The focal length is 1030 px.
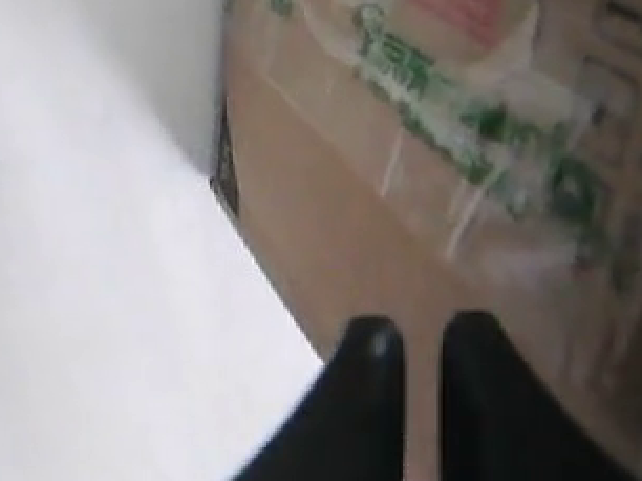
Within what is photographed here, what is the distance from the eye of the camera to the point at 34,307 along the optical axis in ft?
0.85

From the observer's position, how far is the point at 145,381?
28.5cm

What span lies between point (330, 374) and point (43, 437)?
0.644ft

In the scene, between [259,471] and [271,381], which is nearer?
[259,471]

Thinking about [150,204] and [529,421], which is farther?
[150,204]

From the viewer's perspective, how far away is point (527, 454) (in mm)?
85

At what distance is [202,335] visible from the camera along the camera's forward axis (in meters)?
0.28

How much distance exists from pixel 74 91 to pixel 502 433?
174mm

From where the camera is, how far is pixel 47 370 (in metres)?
0.27

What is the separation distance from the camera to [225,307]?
284mm

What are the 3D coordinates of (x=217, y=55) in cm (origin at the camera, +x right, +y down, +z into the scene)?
(-2.5, -4.4, 24.8)

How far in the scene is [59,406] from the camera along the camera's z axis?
277 millimetres

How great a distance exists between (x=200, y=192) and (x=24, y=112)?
4.8 centimetres

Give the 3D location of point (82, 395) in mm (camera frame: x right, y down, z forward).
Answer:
(-61, 40, 279)

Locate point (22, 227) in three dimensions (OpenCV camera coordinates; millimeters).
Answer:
(-70, -3, 249)

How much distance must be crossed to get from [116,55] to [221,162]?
0.121 feet

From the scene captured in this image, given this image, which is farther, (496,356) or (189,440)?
(189,440)

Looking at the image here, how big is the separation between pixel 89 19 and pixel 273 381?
121 mm

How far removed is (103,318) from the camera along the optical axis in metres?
0.27

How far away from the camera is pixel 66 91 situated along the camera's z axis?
238 millimetres

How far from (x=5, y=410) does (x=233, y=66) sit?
0.11 meters
